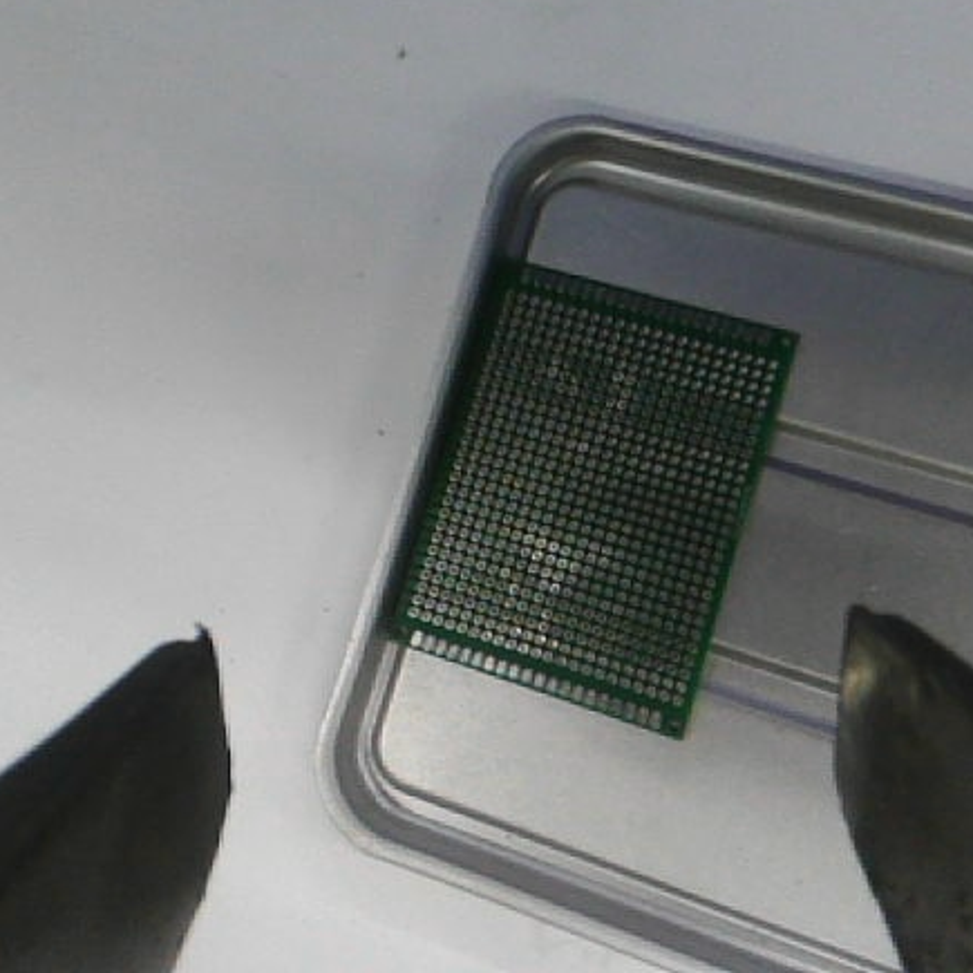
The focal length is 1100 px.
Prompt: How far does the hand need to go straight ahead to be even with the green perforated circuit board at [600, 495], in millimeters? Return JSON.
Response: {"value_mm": 100}

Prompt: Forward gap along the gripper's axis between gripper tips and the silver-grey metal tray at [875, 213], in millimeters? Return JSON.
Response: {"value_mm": 117}

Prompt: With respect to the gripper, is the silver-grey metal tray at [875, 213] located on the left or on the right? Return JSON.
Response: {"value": "right"}

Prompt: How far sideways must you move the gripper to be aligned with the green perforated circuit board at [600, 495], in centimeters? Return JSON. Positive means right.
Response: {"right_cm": 1.4}

